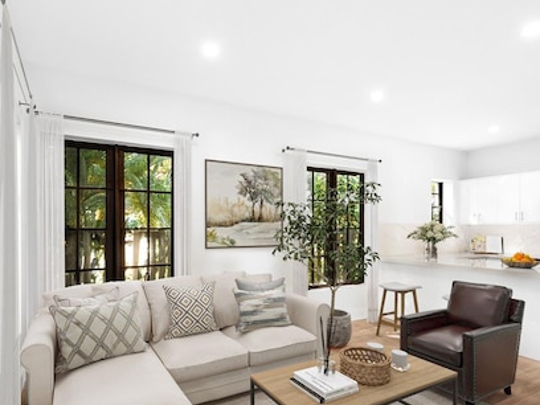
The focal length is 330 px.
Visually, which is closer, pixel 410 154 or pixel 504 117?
pixel 504 117

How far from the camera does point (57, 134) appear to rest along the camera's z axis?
287 cm

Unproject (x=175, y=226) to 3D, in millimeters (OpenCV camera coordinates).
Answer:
(-990, 265, 3353)

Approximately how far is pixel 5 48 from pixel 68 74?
6.34 ft

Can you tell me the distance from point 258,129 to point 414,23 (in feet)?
6.61

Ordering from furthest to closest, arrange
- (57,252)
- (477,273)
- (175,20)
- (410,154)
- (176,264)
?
(410,154) > (477,273) > (176,264) > (57,252) > (175,20)

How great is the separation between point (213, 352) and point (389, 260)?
3.19 m

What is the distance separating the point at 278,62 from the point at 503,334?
9.22 feet

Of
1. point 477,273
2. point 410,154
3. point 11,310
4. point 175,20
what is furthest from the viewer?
point 410,154

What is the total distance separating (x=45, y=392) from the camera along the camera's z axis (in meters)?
1.73

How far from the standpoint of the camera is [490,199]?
5.88 metres

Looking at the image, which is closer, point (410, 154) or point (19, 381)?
point (19, 381)

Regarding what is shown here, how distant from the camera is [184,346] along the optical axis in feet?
8.02

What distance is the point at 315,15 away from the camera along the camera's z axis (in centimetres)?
235

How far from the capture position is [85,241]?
307cm

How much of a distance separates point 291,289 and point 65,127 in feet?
9.66

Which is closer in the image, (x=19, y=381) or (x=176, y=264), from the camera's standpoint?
(x=19, y=381)

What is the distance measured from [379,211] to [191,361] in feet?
12.1

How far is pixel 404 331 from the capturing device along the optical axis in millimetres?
2853

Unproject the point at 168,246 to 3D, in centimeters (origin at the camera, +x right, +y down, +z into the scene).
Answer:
(-111, 49, 348)

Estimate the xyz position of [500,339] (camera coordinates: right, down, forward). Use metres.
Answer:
(1.75, 1.06, 2.60)

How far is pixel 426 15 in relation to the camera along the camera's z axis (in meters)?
2.39

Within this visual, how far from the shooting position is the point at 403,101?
3896mm
